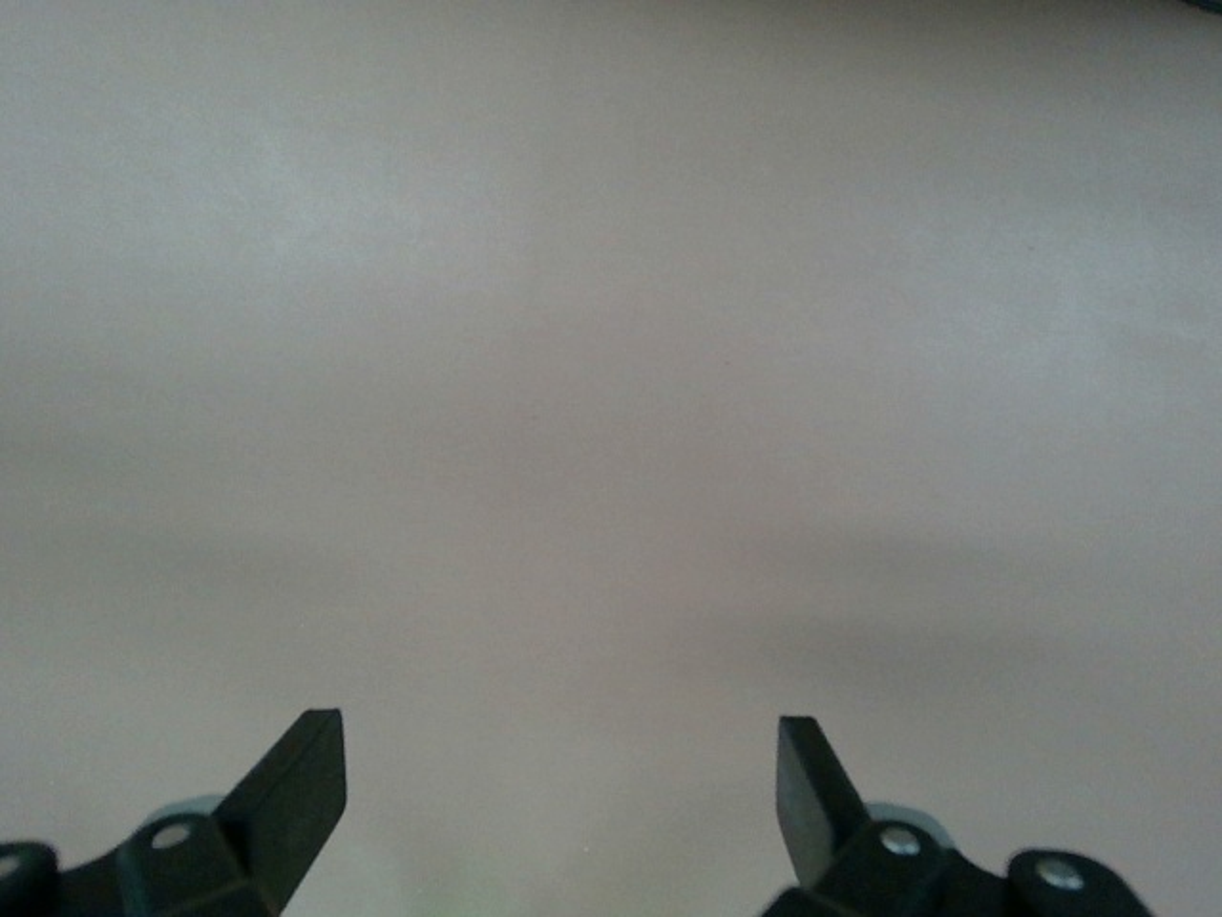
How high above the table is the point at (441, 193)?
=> ~0.00 m
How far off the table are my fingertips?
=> ~0.42 m
